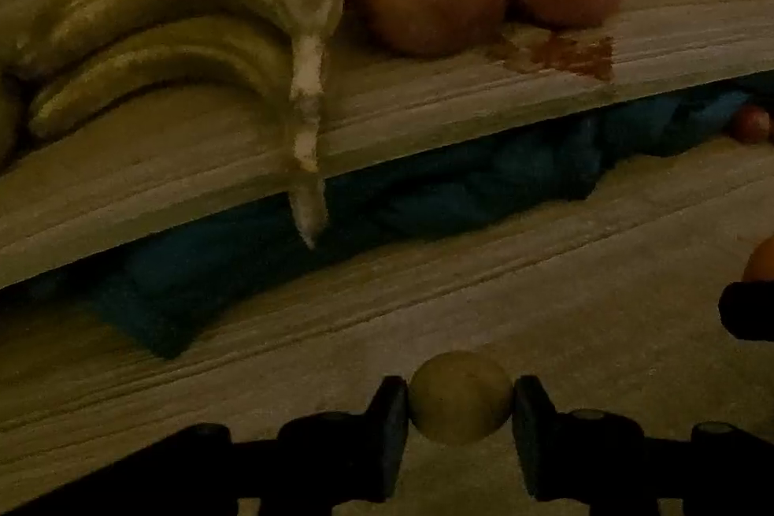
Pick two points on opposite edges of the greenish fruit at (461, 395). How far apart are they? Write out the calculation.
Real span ≈ 2.6 cm
Edges: (461, 350), (461, 446)
Span in pixels = 446 - 350 = 96 px
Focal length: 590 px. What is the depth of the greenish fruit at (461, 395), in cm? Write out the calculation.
Depth = focal length · real span / span in pixels = 590 · 2.6 / 96 = 16.0 cm
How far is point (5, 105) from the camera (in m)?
0.190
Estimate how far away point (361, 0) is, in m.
0.230
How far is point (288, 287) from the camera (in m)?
0.257
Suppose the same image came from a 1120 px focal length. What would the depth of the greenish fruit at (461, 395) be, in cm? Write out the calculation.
Depth = focal length · real span / span in pixels = 1120 · 2.6 / 96 = 30.3 cm
